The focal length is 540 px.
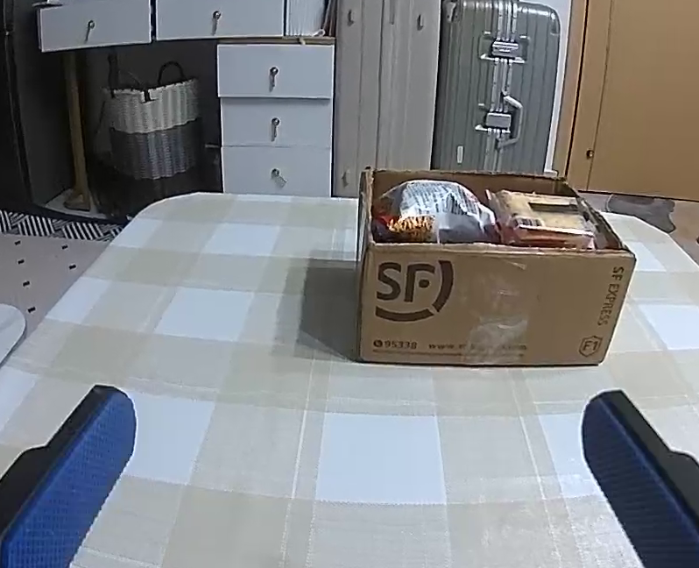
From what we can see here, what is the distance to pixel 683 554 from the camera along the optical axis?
68 mm

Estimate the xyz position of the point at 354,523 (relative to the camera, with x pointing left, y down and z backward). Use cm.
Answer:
(-0.2, 14.1, -29.5)

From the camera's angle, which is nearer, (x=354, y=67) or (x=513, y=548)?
(x=513, y=548)

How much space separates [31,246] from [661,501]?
1919 millimetres

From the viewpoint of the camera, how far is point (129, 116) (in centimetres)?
166.7

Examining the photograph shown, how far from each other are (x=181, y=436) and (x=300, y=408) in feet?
0.286

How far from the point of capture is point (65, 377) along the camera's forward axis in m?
0.379

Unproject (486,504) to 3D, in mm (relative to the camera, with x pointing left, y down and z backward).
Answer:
(-83, 137, -305)

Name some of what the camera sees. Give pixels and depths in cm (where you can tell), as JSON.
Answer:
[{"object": "silver-and-red bag", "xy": [429, 209], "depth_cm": 44.5}, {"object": "brown cardboard box", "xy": [486, 300], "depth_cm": 38.4}, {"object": "flat orange-brown pack", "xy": [543, 219]}, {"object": "table", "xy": [373, 475], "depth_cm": 32.7}]

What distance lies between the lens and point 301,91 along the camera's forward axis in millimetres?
1571

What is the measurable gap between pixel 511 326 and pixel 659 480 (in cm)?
32.2

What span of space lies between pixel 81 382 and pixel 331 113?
141.1cm

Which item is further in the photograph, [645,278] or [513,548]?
[645,278]

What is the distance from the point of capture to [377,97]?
162.3 centimetres

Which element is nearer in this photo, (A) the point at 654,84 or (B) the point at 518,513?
(B) the point at 518,513

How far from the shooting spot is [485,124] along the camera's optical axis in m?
1.674

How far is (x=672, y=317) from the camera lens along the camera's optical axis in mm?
487

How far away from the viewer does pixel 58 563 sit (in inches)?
3.03
